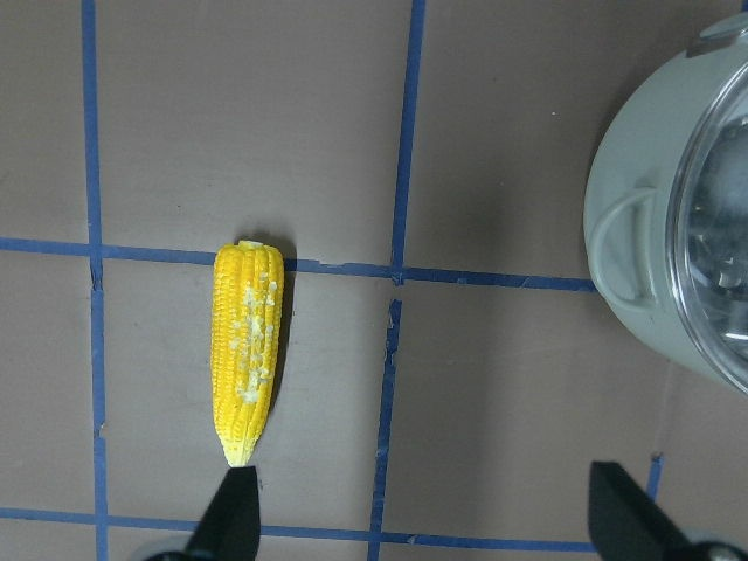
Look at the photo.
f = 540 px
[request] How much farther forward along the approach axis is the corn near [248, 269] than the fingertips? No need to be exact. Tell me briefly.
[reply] 23 centimeters from the fingertips.
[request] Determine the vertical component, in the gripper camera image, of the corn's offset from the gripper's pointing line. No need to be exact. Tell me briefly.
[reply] Roughly 4 centimeters up.
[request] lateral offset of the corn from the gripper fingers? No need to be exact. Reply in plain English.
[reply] 11 centimeters to the left to line up with the corn.
